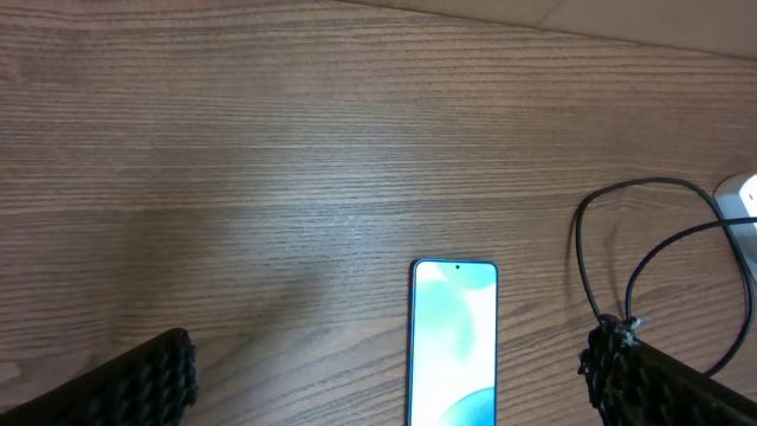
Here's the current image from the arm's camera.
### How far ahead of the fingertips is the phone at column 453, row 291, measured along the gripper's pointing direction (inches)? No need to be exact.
7 in

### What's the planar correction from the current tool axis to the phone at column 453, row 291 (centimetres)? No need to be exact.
6 cm to the right and 12 cm down

